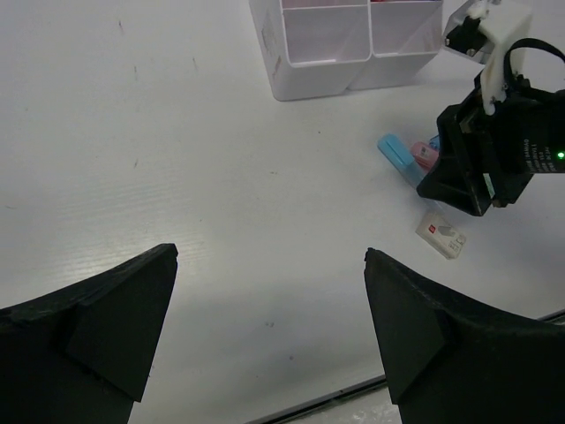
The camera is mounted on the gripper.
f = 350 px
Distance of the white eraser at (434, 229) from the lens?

roughly 40.3cm

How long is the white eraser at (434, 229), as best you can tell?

roughly 5.7cm

